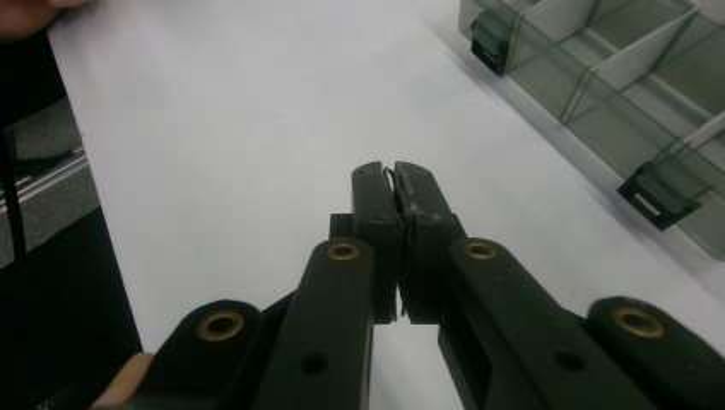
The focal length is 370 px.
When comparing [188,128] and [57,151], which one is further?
[57,151]

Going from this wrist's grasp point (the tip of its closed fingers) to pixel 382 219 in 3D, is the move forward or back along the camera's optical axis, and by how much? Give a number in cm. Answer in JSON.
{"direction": "back", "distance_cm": 2.9}

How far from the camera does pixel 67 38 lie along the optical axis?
30.4 cm

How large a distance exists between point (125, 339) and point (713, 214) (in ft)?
1.15

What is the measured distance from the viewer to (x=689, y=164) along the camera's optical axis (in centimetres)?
14.7

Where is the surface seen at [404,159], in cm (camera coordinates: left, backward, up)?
(-2.4, -21.1, 2.5)

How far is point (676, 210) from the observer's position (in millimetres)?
156

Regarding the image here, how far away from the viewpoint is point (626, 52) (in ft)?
0.56

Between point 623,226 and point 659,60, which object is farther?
point 659,60

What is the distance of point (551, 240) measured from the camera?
181 mm

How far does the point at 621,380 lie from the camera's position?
4.6 centimetres

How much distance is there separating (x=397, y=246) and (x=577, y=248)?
0.442 ft

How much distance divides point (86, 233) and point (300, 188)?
0.751 ft

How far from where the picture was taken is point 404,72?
0.24m

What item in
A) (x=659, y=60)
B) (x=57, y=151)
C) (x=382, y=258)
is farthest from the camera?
(x=57, y=151)

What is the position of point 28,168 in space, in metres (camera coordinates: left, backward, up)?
(0.980, -1.084, 0.107)

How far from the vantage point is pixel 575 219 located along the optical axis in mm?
183

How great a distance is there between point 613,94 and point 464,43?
0.10 metres

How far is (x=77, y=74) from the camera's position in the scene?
0.28 m

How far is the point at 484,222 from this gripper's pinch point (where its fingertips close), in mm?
94

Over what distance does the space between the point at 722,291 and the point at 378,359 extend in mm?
153

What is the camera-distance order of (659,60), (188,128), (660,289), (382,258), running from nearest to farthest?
(382,258) < (660,289) < (659,60) < (188,128)

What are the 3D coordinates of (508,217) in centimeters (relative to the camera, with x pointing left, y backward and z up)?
(-7.4, -18.8, -0.7)

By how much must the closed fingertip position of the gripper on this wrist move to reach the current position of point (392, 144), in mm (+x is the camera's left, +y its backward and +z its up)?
(-9, -104, 42)

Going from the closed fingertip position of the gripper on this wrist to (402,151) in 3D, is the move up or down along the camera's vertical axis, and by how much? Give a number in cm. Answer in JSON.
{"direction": "up", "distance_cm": 3.7}

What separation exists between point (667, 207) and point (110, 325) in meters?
0.35

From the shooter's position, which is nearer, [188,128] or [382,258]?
[382,258]
